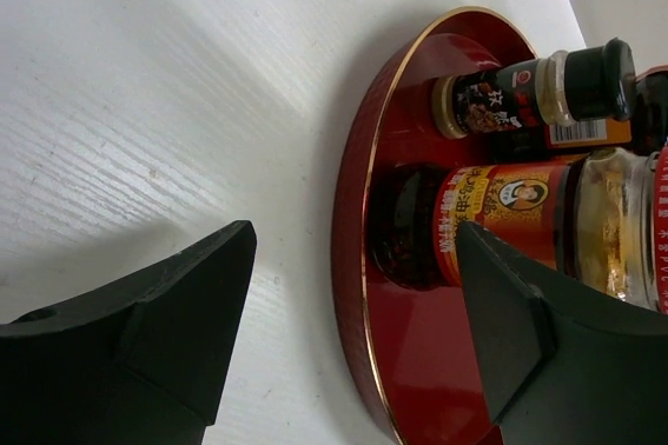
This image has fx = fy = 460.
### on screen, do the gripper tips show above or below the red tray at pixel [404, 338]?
above

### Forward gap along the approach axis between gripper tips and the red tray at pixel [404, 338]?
0.011 metres

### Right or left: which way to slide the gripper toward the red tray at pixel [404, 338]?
right

